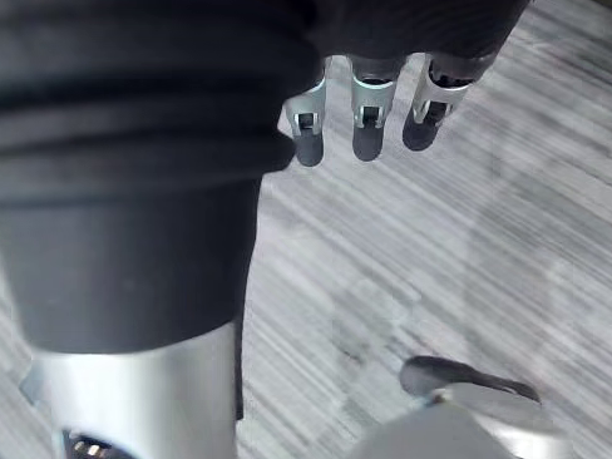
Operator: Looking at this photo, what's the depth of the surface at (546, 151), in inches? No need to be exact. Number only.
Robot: 22
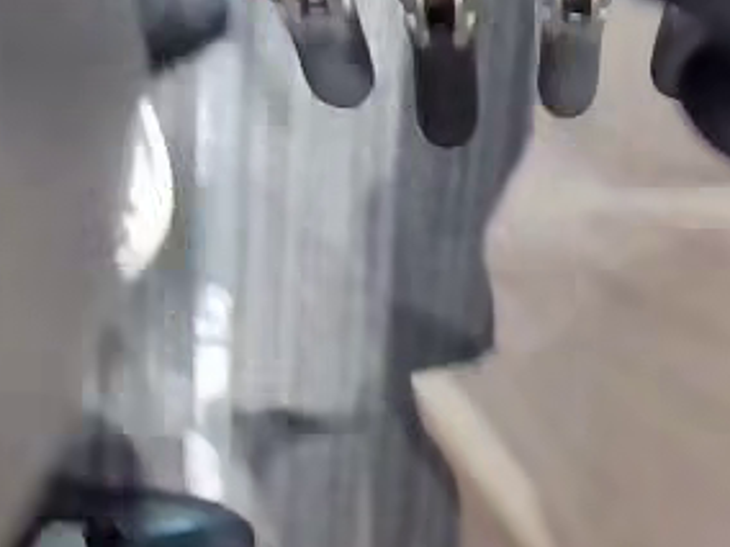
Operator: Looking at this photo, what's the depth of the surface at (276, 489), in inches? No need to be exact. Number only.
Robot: 27
